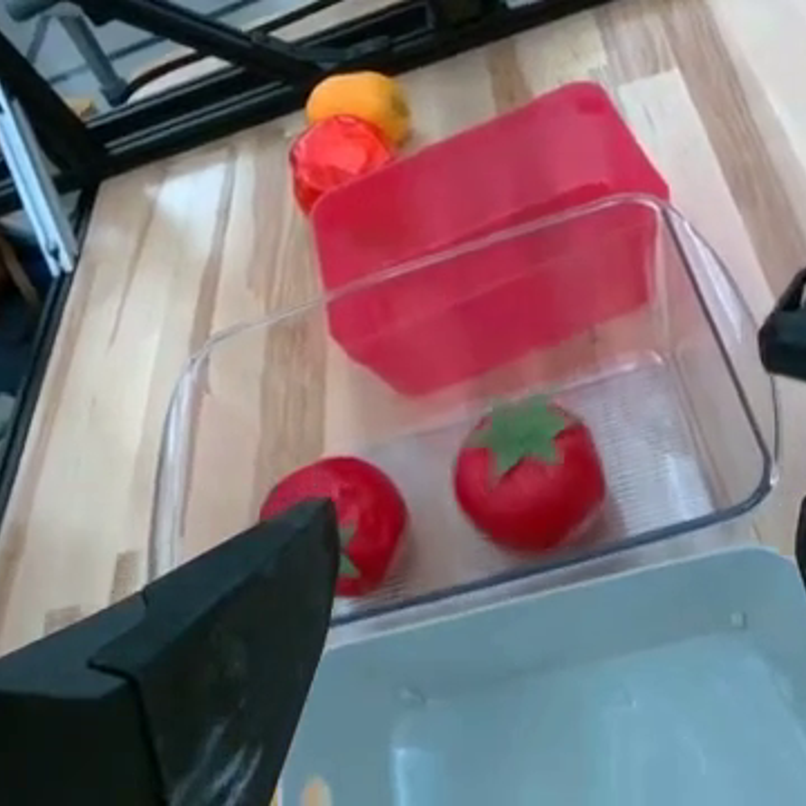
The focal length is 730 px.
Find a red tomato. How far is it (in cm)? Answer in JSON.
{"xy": [341, 480], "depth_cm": 33.2}
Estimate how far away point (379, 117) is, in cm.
50.7
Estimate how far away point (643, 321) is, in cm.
39.6
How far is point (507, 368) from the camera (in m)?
0.41
